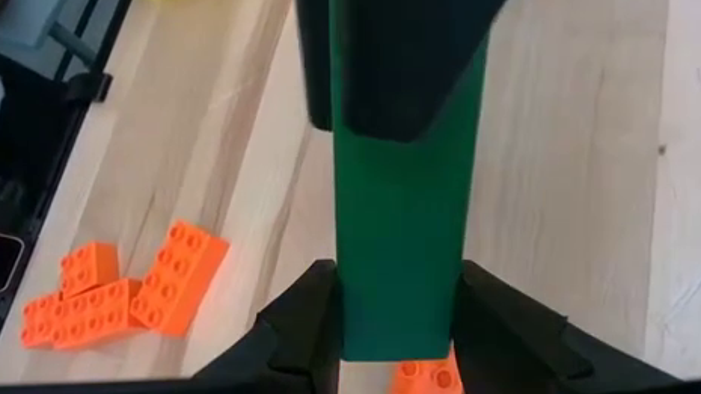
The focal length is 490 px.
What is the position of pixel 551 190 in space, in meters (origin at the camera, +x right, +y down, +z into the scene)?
(0.096, -0.003, 0.232)

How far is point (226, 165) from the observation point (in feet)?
1.074

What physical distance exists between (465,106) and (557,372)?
0.139 feet

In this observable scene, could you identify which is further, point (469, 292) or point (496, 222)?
point (496, 222)

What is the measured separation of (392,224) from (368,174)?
1.1 centimetres

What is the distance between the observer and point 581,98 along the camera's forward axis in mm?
239

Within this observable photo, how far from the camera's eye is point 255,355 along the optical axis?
6.4 centimetres

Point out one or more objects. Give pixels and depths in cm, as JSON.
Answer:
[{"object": "long green block", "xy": [401, 231], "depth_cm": 9.0}]

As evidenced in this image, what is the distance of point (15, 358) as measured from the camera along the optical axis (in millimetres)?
354

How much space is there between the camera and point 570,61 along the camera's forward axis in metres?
0.248

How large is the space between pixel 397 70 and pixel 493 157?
7.77 inches

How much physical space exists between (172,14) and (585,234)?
1.189ft

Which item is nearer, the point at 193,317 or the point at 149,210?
the point at 193,317

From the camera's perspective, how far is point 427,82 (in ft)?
0.213

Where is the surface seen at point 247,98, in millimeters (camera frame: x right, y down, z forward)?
(-71, -68, 339)

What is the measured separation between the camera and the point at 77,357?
328 millimetres

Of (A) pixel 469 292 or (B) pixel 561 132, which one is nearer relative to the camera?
(A) pixel 469 292

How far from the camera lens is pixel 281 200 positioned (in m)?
0.298
